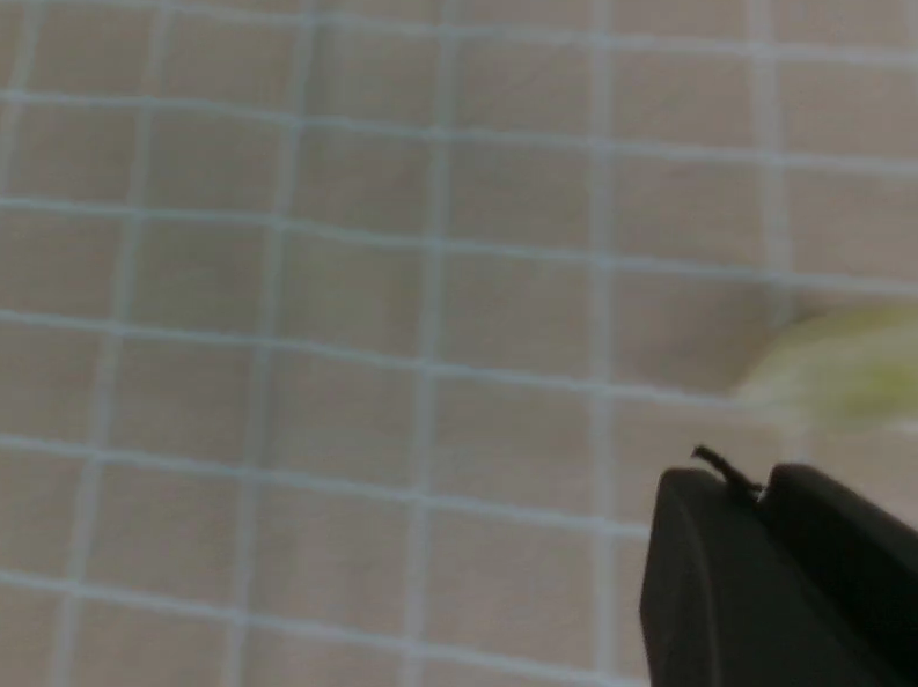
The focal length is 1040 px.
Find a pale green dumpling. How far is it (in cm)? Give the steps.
Location: (864, 367)
Edge pixels: (854, 308), (876, 423)
Span in pixels = √((876 − 854)² + (423 − 308)²) = 117 px
Actual span ≈ 3.2 cm
Distance from the camera = focal length × actual span ÷ span in pixels = 1040 × 3.2 ÷ 117 = 28.4 cm
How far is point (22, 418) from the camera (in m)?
0.317
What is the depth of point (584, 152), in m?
0.323
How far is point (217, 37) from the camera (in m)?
0.357
